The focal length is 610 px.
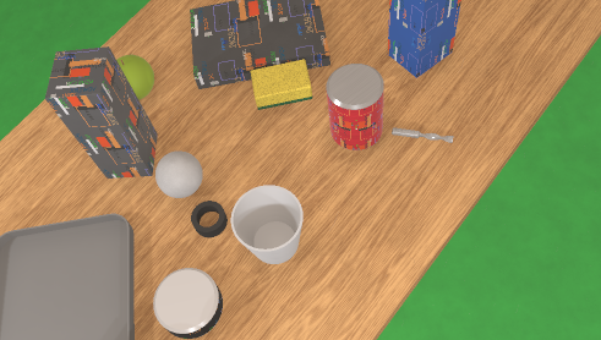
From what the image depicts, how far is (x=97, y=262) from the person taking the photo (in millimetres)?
831

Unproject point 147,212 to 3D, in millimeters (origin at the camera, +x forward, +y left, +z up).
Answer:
(865, 220, -61)

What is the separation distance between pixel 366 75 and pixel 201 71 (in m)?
0.274

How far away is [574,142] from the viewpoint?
5.424 feet

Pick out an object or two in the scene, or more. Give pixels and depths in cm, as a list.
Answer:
- tray (59, 300): 80.8 cm
- cup (268, 223): 83.4 cm

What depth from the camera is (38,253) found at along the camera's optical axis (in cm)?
84.6

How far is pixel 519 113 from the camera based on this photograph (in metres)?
0.885

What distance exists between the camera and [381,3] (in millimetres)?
1011

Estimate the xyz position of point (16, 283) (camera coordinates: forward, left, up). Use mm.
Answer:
(826, 398, -159)

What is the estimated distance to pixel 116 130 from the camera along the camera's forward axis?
2.569 feet

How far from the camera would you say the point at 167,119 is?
94.2cm

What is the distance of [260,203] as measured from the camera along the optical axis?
79.9cm
